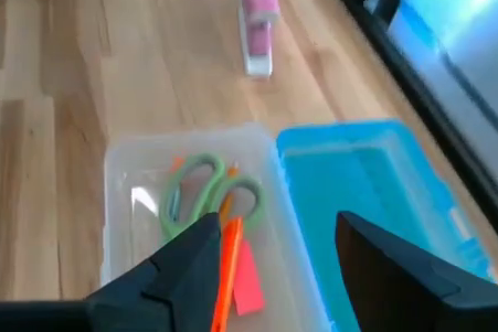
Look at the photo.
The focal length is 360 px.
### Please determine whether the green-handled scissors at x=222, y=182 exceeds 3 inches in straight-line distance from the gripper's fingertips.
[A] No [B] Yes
[B] Yes

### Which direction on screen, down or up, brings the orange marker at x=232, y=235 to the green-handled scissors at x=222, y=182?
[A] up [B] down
[A] up

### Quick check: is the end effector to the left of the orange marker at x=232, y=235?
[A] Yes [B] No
[B] No

